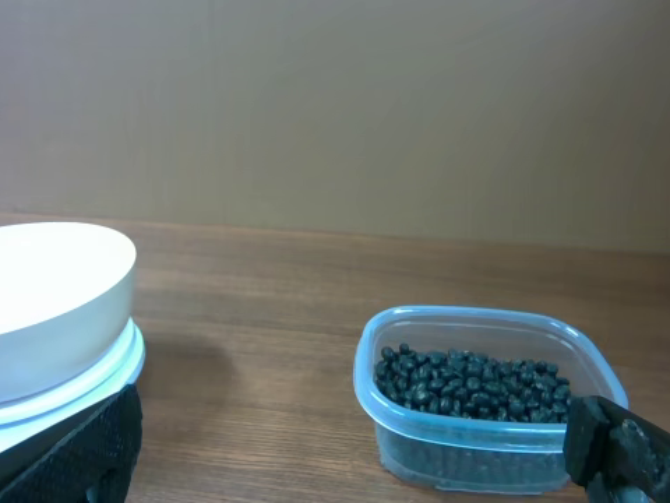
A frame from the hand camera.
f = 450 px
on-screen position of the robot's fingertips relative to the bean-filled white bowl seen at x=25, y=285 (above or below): below
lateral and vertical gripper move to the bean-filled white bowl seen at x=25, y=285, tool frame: left: 27.7 cm, down: 10.8 cm
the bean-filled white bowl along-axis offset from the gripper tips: 24.9 cm
